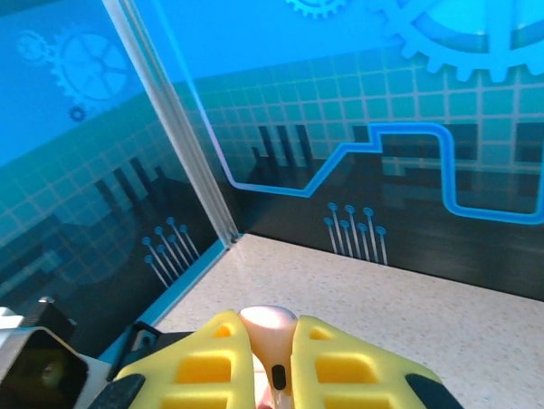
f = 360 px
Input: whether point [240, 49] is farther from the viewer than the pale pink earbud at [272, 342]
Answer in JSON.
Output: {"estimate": true}
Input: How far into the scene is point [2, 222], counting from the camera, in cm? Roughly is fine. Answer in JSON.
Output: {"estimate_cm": 58}
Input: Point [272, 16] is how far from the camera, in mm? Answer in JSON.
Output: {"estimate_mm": 532}
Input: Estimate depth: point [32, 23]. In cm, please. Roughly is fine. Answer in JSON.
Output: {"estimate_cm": 58}
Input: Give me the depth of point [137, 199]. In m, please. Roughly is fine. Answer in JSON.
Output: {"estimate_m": 0.76}
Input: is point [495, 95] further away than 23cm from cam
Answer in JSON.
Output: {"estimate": true}
